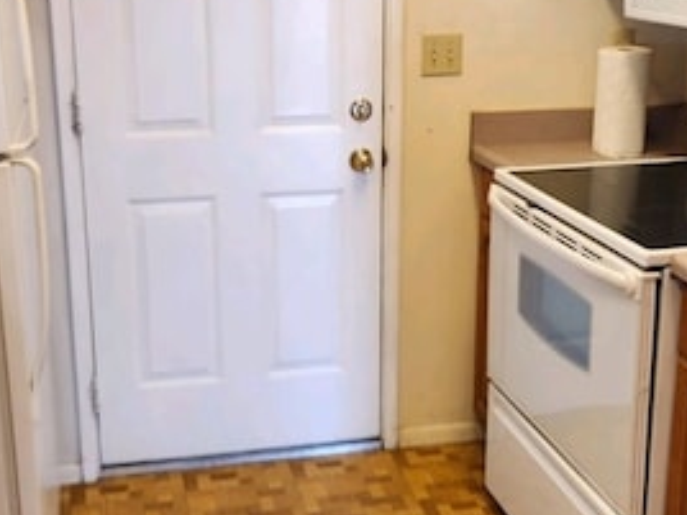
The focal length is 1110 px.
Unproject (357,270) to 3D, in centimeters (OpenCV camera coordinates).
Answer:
(4, 3, 317)

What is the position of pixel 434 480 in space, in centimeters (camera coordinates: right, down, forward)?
(25, 62, 314)

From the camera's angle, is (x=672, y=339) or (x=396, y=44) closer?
(x=672, y=339)

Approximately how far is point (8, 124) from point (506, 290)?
1.30m

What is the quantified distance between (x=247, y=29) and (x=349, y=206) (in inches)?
22.3

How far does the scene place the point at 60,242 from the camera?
9.59 feet

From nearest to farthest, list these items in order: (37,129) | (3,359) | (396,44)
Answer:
(3,359) < (37,129) < (396,44)

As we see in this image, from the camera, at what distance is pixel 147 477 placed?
3.16 m

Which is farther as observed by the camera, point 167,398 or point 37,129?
point 167,398

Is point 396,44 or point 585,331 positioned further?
point 396,44

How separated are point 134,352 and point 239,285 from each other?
340mm

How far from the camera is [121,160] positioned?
115 inches

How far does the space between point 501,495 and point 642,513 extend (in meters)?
0.71

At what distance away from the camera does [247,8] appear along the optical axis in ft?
9.46

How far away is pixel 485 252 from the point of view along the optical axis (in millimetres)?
3152

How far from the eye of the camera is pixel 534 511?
2.66 meters

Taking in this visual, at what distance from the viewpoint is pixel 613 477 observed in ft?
7.38

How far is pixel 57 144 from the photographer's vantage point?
2858 mm

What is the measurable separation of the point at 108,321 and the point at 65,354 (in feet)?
0.47

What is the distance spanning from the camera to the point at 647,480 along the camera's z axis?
2192 millimetres

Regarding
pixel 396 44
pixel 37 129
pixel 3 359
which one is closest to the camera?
pixel 3 359

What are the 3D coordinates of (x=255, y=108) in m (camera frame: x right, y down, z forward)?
(-0.24, -0.40, 2.96)

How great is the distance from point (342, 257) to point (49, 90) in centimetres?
91
